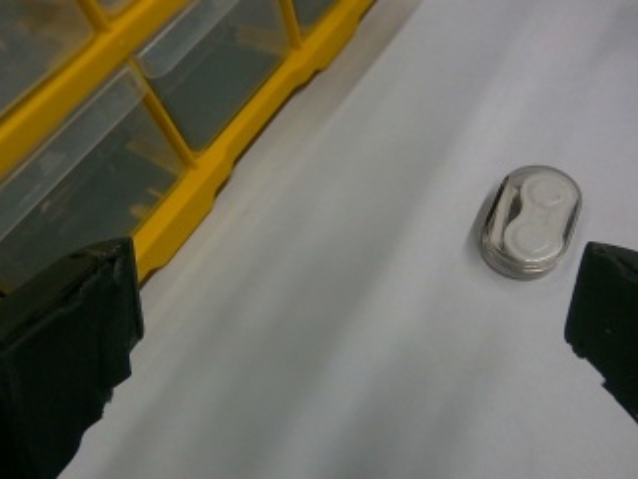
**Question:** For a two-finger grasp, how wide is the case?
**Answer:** Around 4.1 cm

